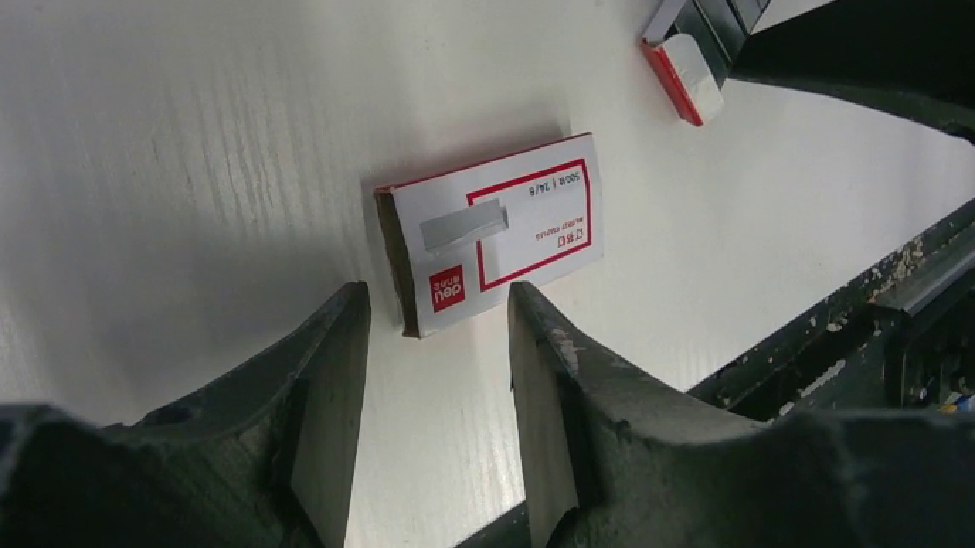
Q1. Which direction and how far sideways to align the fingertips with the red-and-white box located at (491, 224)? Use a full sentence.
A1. Lining my fingers up with the red-and-white box located at (491, 224) takes a sideways move of 14 millimeters right.

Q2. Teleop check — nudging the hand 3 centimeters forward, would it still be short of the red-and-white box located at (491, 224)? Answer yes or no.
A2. no

